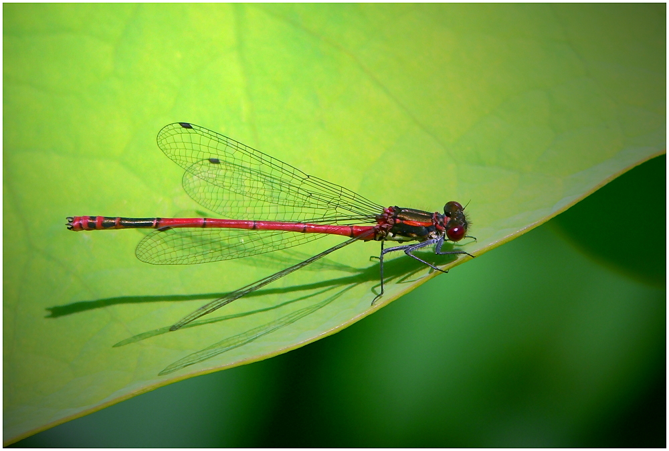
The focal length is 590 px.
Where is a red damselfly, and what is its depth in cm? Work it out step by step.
Pixel: (267, 213)
Edge pixels: (67, 219), (465, 229)
Span in the image = √((465 − 67)² + (229 − 219)²) = 398 px
Actual span ≈ 3.5 cm
Depth = focal length × actual span ÷ span in the image = 590 × 3.5 ÷ 398 = 5.2 cm
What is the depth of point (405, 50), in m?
0.047
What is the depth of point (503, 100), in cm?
4.4
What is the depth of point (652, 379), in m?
0.043
